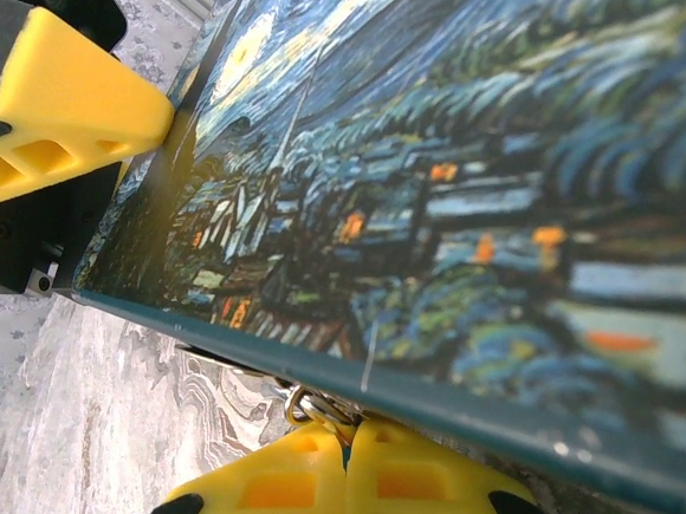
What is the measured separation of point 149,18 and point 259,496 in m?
0.76

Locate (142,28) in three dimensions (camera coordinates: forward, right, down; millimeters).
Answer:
(664, -289, -329)

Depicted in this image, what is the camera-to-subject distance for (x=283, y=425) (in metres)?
0.15

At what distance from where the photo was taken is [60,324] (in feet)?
1.55

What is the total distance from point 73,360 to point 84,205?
24.4 centimetres

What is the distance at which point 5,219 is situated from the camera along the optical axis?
6.35 inches

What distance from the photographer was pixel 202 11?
2.278ft

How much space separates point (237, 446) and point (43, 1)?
18.3cm

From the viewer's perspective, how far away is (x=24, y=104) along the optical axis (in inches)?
4.07

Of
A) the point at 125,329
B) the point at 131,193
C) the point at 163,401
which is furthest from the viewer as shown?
the point at 125,329

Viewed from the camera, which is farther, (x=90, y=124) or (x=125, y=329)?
(x=125, y=329)

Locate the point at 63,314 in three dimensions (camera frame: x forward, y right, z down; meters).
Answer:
(0.484, -0.298, 0.062)

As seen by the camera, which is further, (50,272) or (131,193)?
(50,272)

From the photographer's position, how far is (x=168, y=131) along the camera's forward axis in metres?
0.13

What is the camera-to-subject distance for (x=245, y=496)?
6.7 centimetres

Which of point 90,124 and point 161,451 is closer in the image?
point 90,124

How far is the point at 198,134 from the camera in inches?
4.21

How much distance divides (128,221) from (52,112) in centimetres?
3.0

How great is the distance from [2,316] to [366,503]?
26.37 inches

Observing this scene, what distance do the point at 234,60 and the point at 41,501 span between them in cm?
31.8

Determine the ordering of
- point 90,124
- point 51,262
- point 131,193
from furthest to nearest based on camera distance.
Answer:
point 51,262 > point 131,193 > point 90,124

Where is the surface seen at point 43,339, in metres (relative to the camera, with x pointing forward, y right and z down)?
(0.501, -0.331, 0.092)

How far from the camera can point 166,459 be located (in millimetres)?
200
